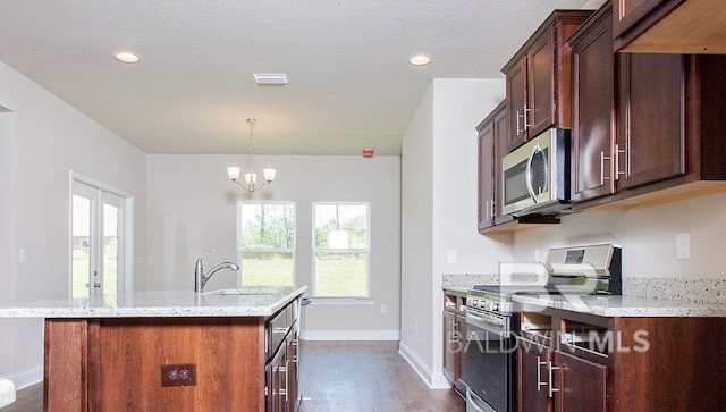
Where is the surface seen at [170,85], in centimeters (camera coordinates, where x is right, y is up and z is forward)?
(-163, 102, 505)

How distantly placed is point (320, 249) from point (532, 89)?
546 centimetres

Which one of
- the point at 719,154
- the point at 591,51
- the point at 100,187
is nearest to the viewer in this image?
the point at 719,154

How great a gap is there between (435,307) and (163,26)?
9.42ft

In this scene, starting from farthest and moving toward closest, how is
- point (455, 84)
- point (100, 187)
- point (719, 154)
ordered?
point (100, 187) → point (455, 84) → point (719, 154)

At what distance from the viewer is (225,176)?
8.34m

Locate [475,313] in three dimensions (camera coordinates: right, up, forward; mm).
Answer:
(696, -665, 3660)

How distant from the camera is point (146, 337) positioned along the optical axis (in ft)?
7.15

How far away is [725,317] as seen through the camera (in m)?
2.09

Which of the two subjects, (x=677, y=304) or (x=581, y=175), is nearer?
(x=677, y=304)

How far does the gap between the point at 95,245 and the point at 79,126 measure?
1307 mm

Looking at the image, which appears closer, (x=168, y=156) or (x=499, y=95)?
(x=499, y=95)

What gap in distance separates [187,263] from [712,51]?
743cm

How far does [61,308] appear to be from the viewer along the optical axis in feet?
6.84

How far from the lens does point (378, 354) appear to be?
266 inches

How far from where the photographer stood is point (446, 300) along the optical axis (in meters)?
4.70

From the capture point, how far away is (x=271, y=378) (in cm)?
241

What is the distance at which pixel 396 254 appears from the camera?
27.3 ft

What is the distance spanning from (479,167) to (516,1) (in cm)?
162

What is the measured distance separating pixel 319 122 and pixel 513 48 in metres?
2.65

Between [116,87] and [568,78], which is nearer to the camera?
[568,78]

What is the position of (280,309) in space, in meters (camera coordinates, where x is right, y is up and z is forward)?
(-0.38, -0.48, 2.77)

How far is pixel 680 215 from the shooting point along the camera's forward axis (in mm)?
2582
